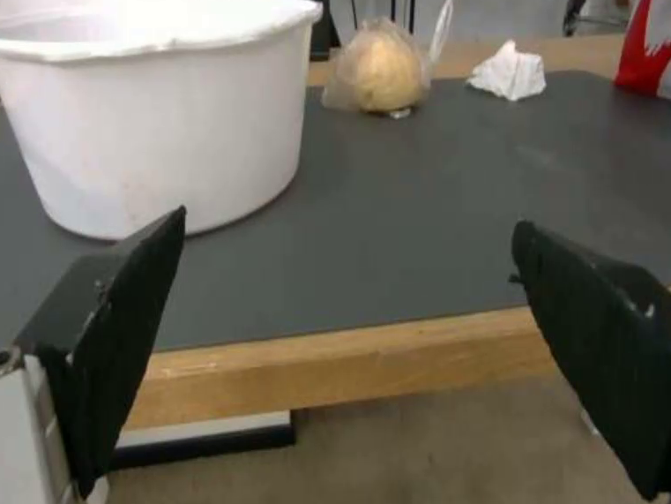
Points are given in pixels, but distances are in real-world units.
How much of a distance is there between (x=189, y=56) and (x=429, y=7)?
11.338ft

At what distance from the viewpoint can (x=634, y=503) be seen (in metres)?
1.108

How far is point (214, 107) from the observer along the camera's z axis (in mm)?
226

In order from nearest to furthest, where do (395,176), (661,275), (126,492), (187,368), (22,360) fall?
(22,360) < (187,368) < (661,275) < (395,176) < (126,492)

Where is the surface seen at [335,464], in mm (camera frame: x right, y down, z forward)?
(-2, 432, 1179)

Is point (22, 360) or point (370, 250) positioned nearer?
point (22, 360)

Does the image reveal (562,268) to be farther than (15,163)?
No

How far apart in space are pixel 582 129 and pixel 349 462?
37.46 inches

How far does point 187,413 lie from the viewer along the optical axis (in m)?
0.200

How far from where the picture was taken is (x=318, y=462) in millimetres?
1182

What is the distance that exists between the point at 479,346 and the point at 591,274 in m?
0.112

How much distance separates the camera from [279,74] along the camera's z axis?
0.830ft

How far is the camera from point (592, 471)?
1183mm

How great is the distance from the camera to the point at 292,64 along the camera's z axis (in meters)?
0.263

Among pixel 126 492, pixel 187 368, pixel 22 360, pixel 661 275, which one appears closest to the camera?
pixel 22 360

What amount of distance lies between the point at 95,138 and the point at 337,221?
0.470 feet

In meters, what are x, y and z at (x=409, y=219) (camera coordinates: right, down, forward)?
(0.047, -0.016, 0.279)

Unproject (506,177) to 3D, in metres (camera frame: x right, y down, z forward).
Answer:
(0.128, -0.042, 0.327)

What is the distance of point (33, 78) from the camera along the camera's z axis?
0.204 m

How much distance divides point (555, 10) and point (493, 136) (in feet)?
12.229

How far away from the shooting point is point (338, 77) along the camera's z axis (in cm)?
44.4

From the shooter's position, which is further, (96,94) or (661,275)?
(661,275)

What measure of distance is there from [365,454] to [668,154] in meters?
0.994
